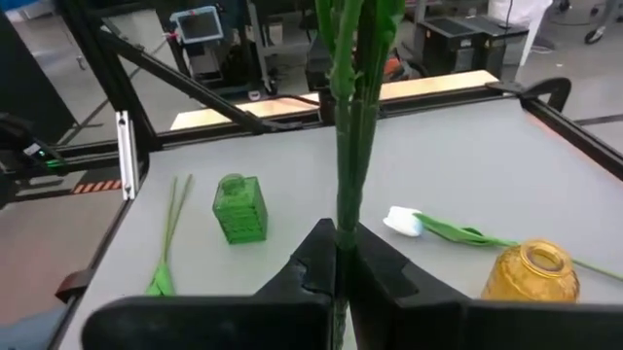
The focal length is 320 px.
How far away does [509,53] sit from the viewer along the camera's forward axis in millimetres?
2089

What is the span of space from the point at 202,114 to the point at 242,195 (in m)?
0.416

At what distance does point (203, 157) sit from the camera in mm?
580

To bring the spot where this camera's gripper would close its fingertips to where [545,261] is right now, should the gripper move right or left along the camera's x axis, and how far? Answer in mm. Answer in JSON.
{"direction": "right", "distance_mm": 177}

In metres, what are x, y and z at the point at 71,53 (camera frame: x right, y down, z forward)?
(-3.332, -1.699, 4.307)

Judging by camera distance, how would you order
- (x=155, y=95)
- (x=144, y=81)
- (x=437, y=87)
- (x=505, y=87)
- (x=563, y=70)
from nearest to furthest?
(x=505, y=87)
(x=437, y=87)
(x=563, y=70)
(x=155, y=95)
(x=144, y=81)

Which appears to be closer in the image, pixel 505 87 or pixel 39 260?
pixel 505 87

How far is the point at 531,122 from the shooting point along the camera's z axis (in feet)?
1.799

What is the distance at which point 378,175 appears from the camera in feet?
1.603

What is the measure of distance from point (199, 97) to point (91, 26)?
0.575 ft

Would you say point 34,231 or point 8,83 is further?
point 8,83

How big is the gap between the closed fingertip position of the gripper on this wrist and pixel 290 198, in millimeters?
366

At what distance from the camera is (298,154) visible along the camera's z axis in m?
0.554

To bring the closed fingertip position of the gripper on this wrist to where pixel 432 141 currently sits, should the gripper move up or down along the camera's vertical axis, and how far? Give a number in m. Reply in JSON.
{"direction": "up", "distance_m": 0.079}

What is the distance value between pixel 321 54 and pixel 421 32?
6.874ft

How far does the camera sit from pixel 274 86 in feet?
9.048

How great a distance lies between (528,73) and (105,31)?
9.733 ft

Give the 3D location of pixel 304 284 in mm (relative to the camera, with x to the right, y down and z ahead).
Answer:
(-2, 21, 62)

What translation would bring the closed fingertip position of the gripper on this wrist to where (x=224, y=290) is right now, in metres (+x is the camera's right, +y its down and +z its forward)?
(-0.115, 0.114, 0.259)

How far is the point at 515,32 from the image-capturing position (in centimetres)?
191.9

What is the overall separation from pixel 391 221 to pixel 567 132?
36.1 centimetres

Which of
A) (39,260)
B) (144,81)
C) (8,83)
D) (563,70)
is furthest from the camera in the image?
(144,81)

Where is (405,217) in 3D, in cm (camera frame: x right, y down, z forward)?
(11.2, 4.9, 38.2)

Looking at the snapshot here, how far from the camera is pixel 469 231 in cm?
37.1

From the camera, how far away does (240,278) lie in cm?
37.8

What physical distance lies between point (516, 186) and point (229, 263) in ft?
1.325

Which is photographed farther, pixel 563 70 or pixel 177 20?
pixel 563 70
